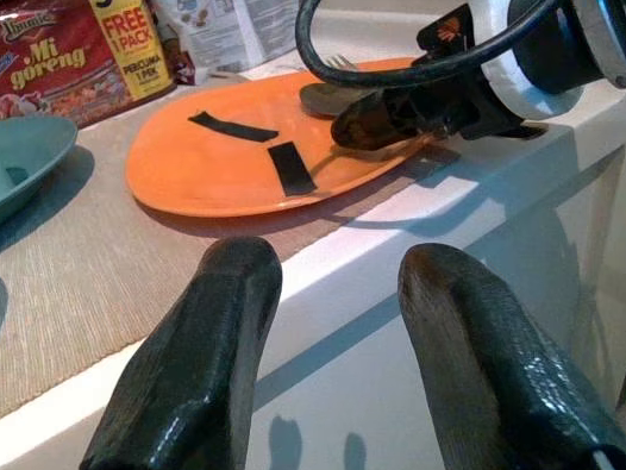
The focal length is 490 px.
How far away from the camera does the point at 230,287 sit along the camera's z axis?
0.077 m

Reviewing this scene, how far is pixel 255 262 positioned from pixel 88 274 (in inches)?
7.33

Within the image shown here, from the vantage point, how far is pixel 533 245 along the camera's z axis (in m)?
0.325

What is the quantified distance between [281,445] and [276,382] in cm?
5.3

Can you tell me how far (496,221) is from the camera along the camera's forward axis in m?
0.263

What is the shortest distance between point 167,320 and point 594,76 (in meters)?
0.178

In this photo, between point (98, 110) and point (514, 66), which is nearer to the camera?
point (514, 66)

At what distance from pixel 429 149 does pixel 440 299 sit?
0.208 meters

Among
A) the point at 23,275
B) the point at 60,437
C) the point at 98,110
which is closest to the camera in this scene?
the point at 60,437

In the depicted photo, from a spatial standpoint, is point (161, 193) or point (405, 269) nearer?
point (405, 269)

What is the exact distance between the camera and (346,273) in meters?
0.217

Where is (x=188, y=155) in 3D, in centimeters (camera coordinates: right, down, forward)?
(-8.4, -5.4, 32.6)

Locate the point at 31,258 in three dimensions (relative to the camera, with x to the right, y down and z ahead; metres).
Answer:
(-0.157, 0.013, 0.266)

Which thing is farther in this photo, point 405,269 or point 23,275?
point 23,275

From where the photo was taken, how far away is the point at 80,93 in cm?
44.1

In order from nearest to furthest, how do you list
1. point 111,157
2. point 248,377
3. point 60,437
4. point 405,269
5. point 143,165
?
point 248,377
point 405,269
point 60,437
point 143,165
point 111,157

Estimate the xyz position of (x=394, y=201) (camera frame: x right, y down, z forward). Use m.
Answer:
(0.040, -0.017, 0.243)

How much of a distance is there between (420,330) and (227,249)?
41 millimetres

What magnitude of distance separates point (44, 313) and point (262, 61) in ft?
1.188

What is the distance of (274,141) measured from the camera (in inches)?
12.58

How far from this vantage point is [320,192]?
0.238 metres

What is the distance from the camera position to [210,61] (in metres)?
0.479

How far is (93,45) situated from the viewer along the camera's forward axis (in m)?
0.431
